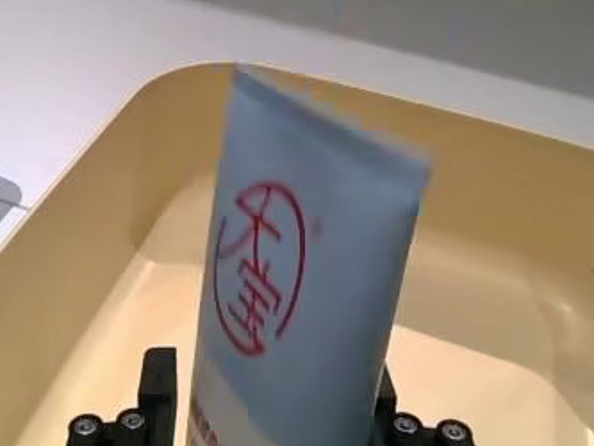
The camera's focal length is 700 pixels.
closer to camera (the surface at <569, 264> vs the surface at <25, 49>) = the surface at <569, 264>
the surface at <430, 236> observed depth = 36.5 cm
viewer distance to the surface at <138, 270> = 30.0 cm
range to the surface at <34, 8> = 50.1 cm
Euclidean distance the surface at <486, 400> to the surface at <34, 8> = 41.0 cm
